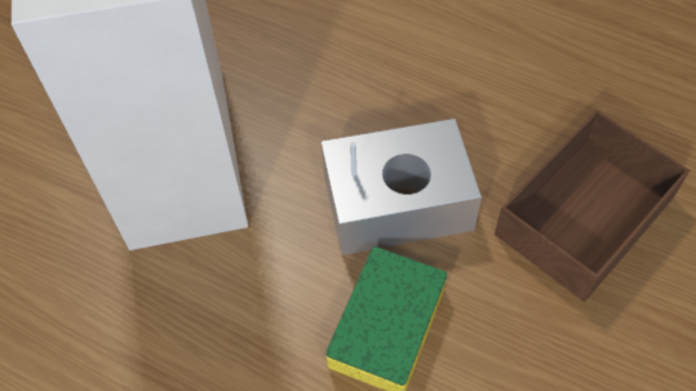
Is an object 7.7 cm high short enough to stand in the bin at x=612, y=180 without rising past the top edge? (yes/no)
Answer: No
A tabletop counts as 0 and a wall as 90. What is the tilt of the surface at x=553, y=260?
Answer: Roughly 90 degrees
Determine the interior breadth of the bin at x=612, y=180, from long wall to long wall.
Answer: Roughly 7.9 cm
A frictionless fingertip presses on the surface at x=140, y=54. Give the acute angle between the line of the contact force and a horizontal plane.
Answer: Roughly 0 degrees
